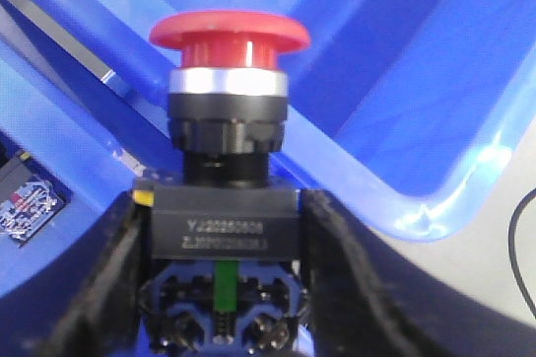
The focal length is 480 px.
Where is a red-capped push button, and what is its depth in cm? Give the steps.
Location: (211, 37)
Edges: (150, 37), (309, 41)
Size in pixels = √((309 - 150)² + (41 - 37)²) = 159 px
Real size ≈ 3.5 cm
Depth = focal length · real size / size in pixels = 480 · 3.5 / 159 = 10.6 cm
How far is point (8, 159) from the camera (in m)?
0.274
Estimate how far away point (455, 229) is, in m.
0.168
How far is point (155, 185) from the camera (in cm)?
10.1
